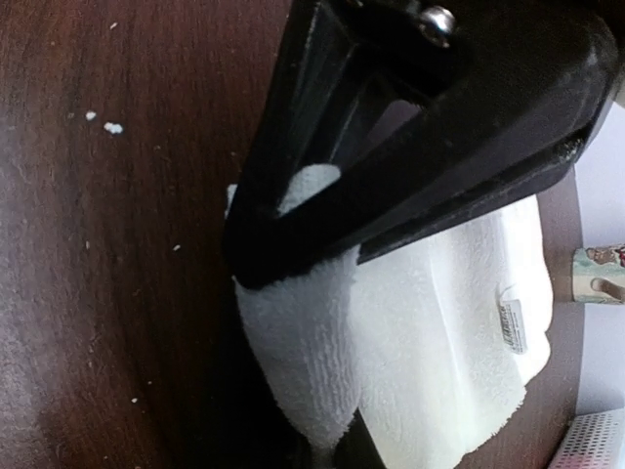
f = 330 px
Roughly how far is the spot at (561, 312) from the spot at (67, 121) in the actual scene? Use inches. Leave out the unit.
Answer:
16.8
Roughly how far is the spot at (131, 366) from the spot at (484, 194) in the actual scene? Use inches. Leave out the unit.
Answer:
3.5
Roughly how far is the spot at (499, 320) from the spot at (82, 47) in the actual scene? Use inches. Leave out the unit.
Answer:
7.6
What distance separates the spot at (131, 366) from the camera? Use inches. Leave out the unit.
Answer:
2.7
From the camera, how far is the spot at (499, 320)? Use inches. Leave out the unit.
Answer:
5.5
